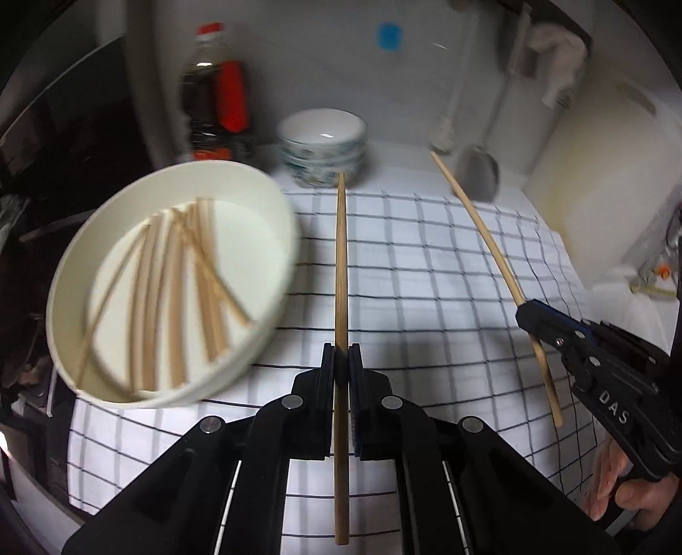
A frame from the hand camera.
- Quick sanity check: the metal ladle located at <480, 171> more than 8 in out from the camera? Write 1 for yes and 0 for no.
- 1
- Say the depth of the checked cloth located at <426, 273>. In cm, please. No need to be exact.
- ~30 cm
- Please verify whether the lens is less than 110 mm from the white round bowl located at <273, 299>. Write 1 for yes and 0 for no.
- 0
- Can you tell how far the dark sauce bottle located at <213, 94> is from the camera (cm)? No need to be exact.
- ~23 cm
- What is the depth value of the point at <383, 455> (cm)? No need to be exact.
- ~7 cm
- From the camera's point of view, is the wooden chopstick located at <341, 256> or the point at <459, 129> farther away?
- the point at <459, 129>
